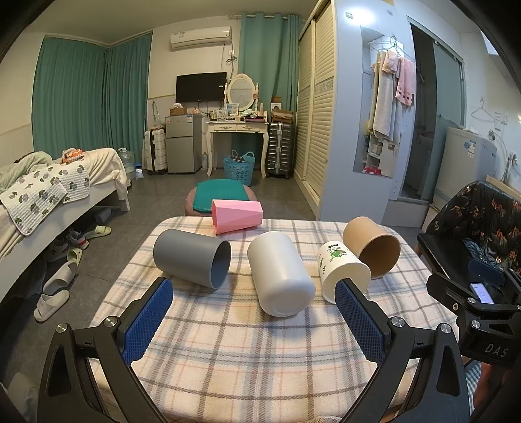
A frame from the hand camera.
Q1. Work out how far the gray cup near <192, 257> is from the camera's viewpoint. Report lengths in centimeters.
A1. 24.5 centimeters

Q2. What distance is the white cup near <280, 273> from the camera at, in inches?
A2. 8.4 inches

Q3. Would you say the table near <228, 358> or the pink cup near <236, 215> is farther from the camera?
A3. the pink cup

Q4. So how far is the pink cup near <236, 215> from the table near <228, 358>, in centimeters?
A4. 26.1 centimeters

